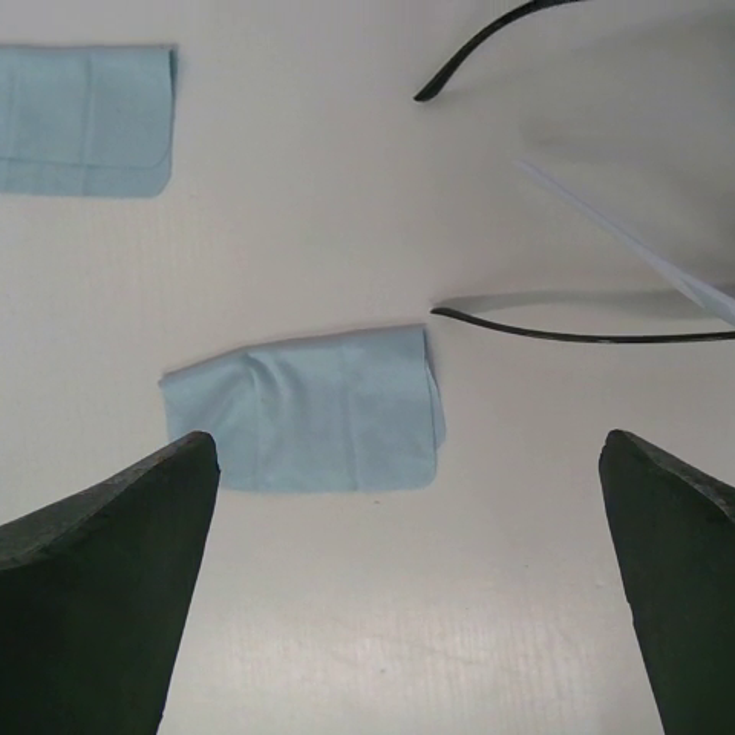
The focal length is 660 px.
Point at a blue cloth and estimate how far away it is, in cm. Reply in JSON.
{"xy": [60, 111], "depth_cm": 33.8}
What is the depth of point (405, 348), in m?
0.30
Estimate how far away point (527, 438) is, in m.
0.29
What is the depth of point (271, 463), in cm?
31.4
